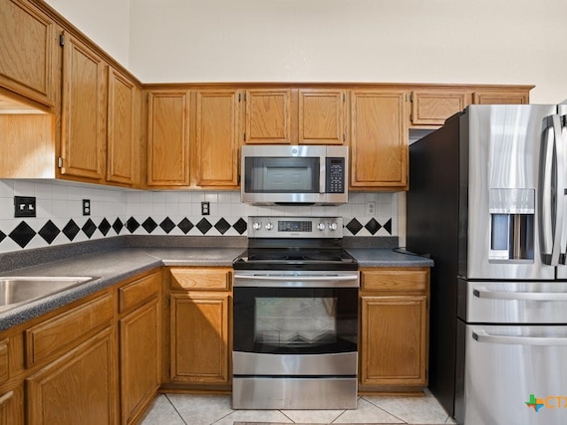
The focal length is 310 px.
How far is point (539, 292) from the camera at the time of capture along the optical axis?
5.28 ft

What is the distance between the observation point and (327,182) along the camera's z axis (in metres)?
2.22

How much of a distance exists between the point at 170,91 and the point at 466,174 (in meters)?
2.13

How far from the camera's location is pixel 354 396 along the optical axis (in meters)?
1.95

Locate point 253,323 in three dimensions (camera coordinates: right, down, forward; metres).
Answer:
(-0.19, 0.70, 1.98)

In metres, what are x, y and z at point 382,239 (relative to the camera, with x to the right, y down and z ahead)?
(0.85, 0.23, 2.64)

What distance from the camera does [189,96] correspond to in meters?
2.41

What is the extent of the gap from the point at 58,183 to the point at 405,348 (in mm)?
2419

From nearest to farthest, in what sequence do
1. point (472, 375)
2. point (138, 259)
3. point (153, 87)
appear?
point (472, 375) < point (138, 259) < point (153, 87)

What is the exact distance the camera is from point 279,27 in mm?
2629

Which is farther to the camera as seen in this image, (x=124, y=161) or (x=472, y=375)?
(x=124, y=161)

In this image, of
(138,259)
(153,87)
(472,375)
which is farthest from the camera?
(153,87)

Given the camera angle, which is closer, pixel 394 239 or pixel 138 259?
pixel 138 259

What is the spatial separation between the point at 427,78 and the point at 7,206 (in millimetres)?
3009

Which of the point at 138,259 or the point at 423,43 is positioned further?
the point at 423,43

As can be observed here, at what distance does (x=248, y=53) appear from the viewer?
2639mm

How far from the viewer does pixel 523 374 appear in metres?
1.64

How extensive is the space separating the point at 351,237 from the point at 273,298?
3.18ft

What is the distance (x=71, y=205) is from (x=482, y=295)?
2.58 metres

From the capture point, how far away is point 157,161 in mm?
2431

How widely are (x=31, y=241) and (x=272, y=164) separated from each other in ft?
4.91

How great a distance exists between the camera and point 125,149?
219 centimetres

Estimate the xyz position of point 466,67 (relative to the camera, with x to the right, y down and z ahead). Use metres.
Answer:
(1.55, -1.23, 2.57)
